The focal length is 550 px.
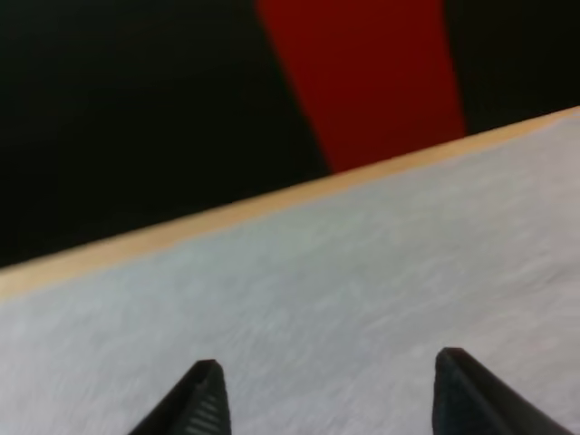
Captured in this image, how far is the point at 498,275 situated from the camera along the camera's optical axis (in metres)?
0.588

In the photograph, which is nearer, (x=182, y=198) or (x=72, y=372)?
(x=72, y=372)

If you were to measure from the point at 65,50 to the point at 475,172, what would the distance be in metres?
0.591

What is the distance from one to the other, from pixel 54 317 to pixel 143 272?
99mm

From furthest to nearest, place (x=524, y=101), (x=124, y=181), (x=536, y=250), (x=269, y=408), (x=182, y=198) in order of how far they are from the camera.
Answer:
1. (x=524, y=101)
2. (x=182, y=198)
3. (x=124, y=181)
4. (x=536, y=250)
5. (x=269, y=408)

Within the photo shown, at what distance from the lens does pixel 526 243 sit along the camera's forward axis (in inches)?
24.48

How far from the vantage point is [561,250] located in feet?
2.005

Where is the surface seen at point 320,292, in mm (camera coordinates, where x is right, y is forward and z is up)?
(20, 580, -68)

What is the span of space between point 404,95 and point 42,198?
0.673 metres

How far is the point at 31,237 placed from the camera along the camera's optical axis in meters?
0.951

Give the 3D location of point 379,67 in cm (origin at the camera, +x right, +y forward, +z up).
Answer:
(14.0, 100.1, 28.9)

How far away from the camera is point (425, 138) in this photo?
3.792ft

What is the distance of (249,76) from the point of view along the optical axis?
915 mm

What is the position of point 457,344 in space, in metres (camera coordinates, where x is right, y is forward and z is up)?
(0.147, 0.523, -0.111)

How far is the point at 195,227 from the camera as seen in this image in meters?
0.665

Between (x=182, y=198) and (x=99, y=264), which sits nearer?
(x=99, y=264)

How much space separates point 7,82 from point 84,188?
20.5cm

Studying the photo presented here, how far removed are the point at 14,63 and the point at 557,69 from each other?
102.6 centimetres

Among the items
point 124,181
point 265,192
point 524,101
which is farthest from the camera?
point 524,101

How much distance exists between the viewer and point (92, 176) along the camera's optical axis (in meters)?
0.917

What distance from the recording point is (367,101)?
1.039 meters

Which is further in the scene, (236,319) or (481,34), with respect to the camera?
(481,34)

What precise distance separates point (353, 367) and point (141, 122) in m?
0.573
